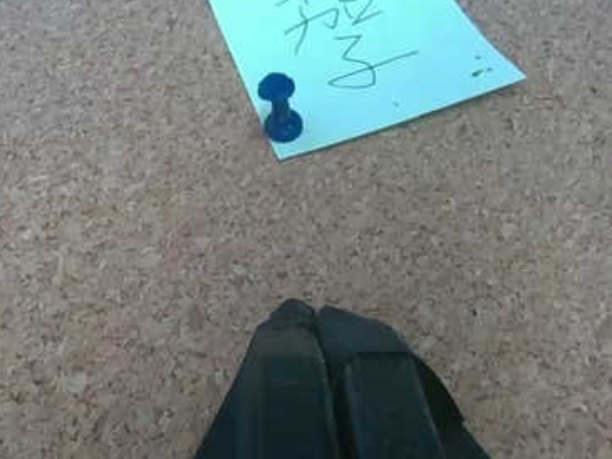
The straight-line distance between the surface at 446,41 and the surface at 529,406 is 8.3 cm.
Of the surface at 363,237 and the surface at 446,41, the camera is closer to the surface at 363,237.
The surface at 575,327 and the surface at 131,434 are 7.3 cm apart.
The extra depth of the surface at 190,237 over the surface at 131,434 is 2.1 cm.
In the comparison between the surface at 529,406 and the surface at 67,92, the closer to the camera is the surface at 529,406.
